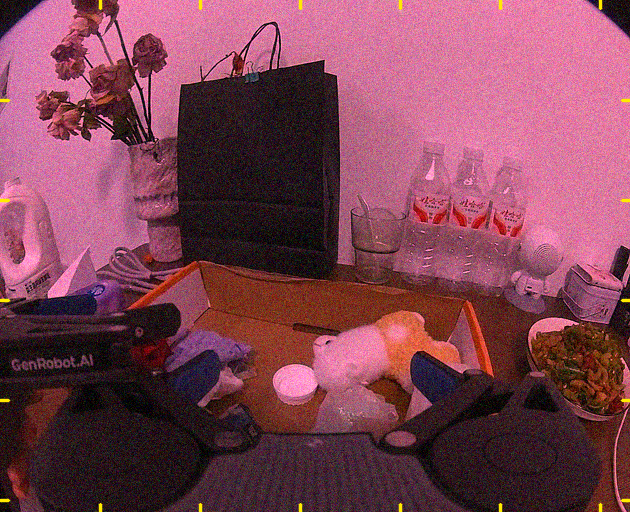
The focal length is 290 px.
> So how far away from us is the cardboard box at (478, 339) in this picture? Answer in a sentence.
It's 0.221m away.
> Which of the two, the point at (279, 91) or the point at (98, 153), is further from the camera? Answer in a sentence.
The more distant is the point at (98, 153).
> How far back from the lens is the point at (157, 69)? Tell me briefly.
About 0.310m from the camera.
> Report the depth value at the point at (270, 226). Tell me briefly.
About 0.418m.
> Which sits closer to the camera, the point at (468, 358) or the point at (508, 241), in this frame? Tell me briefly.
The point at (468, 358), it seems.
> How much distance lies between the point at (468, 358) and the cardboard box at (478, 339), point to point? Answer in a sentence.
I get 0.023m.
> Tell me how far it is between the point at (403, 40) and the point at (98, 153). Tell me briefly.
Best guess: 0.809m.
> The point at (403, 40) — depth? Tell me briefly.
Looks like 0.325m.
